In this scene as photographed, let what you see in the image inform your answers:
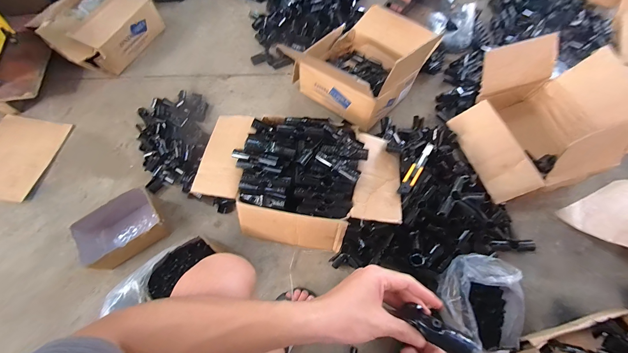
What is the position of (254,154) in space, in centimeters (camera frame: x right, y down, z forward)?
(-15.9, -5.8, 72.2)

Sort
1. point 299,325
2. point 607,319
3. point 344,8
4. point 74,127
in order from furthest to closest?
point 344,8 → point 74,127 → point 607,319 → point 299,325

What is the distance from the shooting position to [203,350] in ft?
0.937

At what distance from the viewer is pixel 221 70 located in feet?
3.581

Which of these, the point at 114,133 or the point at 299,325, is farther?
the point at 114,133

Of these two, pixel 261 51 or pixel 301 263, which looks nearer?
pixel 301 263

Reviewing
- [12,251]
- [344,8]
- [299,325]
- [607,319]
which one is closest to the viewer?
[299,325]

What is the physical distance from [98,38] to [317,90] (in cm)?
80.9

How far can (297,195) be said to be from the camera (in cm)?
71.9

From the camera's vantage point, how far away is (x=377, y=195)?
0.754 metres

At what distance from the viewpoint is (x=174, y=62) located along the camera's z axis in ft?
3.627

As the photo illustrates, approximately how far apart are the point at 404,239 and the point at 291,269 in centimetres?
33.0

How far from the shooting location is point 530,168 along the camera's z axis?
0.779 meters

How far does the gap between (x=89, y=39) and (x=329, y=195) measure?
1046 mm

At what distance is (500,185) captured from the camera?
814mm

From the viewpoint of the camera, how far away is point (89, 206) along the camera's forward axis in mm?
861

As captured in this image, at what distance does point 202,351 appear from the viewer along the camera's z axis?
28.6cm

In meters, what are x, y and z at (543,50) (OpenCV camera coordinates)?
(0.699, -0.385, 0.822)

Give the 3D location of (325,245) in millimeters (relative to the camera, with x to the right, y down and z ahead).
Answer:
(35, 202, 786)

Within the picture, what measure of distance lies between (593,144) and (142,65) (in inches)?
61.23

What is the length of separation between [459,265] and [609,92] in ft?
2.623

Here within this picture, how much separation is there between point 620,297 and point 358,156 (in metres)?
0.861

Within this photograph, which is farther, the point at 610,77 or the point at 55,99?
the point at 55,99
